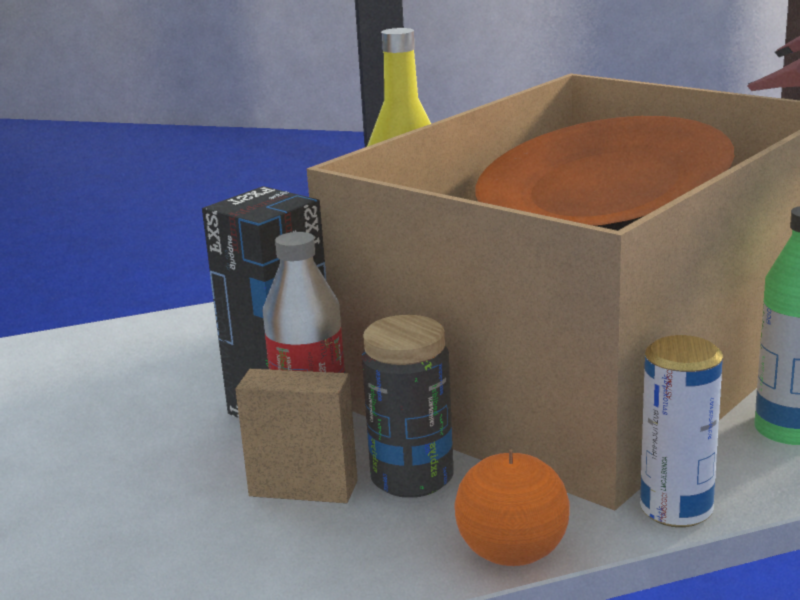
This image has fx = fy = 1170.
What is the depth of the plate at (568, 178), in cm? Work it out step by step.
Real size: about 23.2 cm
Edges: (475, 195), (733, 148)
Size in the image = sqrt((733 - 475)^2 + (195 - 148)^2) = 262 px
Distance from the camera = focal length * real size / size in the image = 1170 * 23.2 / 262 = 103.6 cm
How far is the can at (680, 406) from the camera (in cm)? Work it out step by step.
Real size: about 13.9 cm
Edges: (675, 526), (684, 335)
Size in the image = sqrt((684 - 675)^2 + (526 - 335)^2) = 191 px
Distance from the camera = focal length * real size / size in the image = 1170 * 13.9 / 191 = 85.1 cm
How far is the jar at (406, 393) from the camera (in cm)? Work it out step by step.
Real size: about 14.1 cm
Edges: (403, 315), (412, 497)
Size in the image = sqrt((412 - 403)^2 + (497 - 315)^2) = 182 px
Distance from the camera = focal length * real size / size in the image = 1170 * 14.1 / 182 = 90.6 cm
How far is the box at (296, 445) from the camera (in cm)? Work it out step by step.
Real size: about 10.2 cm
Edges: (291, 371), (301, 499)
Size in the image = sqrt((301 - 291)^2 + (499 - 371)^2) = 128 px
Distance from the camera = focal length * real size / size in the image = 1170 * 10.2 / 128 = 93.2 cm
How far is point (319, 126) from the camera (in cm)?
461.6
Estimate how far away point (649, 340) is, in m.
0.859
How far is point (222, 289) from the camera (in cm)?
99.2
